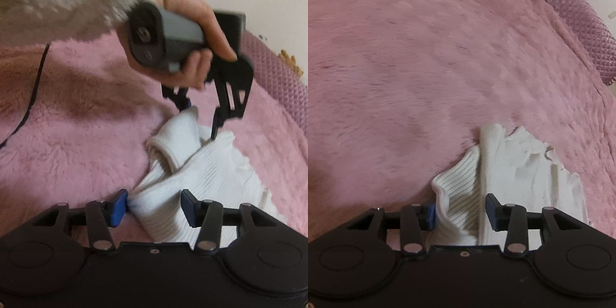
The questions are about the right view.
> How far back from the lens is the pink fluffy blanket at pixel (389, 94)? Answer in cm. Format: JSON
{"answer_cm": 17.1}
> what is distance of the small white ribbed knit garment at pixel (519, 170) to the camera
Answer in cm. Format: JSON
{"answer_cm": 22.3}
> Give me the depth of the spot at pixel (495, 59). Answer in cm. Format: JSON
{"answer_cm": 34.0}
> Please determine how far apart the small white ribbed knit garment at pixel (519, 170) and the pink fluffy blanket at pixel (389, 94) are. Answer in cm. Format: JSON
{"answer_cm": 18.4}
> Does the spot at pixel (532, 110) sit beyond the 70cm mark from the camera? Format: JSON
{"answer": false}
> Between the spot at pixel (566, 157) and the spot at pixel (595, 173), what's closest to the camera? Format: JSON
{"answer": "spot at pixel (566, 157)"}
